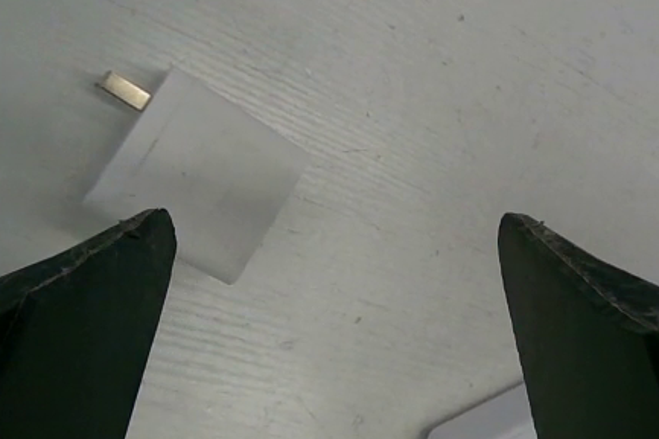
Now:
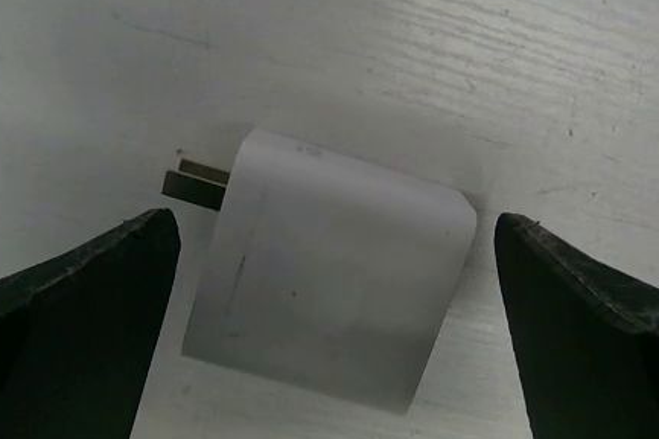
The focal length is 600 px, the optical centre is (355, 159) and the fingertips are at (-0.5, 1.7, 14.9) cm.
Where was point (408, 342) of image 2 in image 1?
[250, 225]
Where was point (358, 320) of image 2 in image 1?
[221, 203]
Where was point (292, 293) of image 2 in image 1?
[183, 173]
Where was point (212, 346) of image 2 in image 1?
[113, 198]
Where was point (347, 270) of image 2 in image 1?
[221, 166]
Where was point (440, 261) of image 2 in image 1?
[279, 185]
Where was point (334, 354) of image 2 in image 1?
[200, 226]
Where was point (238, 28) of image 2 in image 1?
[157, 3]
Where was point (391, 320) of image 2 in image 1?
[242, 208]
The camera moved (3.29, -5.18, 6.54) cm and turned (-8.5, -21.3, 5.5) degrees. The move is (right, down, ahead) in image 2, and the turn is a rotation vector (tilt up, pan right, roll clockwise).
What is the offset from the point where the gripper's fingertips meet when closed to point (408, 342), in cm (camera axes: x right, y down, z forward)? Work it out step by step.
Match in image 1: (250, 225)
Lens distortion: small
Without the rotation = (250, 225) rotated by (8.5, 21.3, -5.5) degrees = (478, 134)
Parallax in y = 134 - 342 = -208 px
Pixels from centre = 134 - 159 = -25 px
Depth = (focal length * move down - pixels from centre * move ahead) / parallax = (600 * (-5.18) - (-25) * 6.54) / (-208) = (-3108 - (-163.5)) / (-208) = -2944.5 / (-208) = 14.2 cm
Right of the camera = (x - centre x) * depth / focal length = (408 - 355) * 14.2 / 600 = 1.3 cm
Down from the camera = (y - centre y) * depth / focal length = (342 - 159) * 14.2 / 600 = 4.3 cm
From the fingertips = (right, down, depth) - fingertips = (1.3, 4.3, 14.2) - (-0.5, 1.7, 14.9) = (1.8, 2.6, -0.7) cm
Between the fingers? maybe
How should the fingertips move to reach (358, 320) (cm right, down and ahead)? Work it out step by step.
Match in image 1: (221, 203)
Lens distortion: small
Without the rotation = (221, 203) rotated by (8.5, 21.3, -5.5) degrees = (447, 115)
Parallax in y = 115 - 320 = -205 px
Pixels from centre = 115 - 159 = -44 px
Depth = (focal length * move down - pixels from centre * move ahead) / parallax = (600 * (-5.18) - (-44) * 6.54) / (-205) = (-3108 - (-287.76)) / (-205) = -2820.24 / (-205) = 13.8 cm
Right of the camera = (x - centre x) * depth / focal length = (358 - 355) * 13.8 / 600 = 0.1 cm
Down from the camera = (y - centre y) * depth / focal length = (320 - 159) * 13.8 / 600 = 3.7 cm
From the fingertips = (right, down, depth) - fingertips = (0.1, 3.7, 13.8) - (-0.5, 1.7, 14.9) = (0.6, 2.0, -1.1) cm
Between the fingers? yes
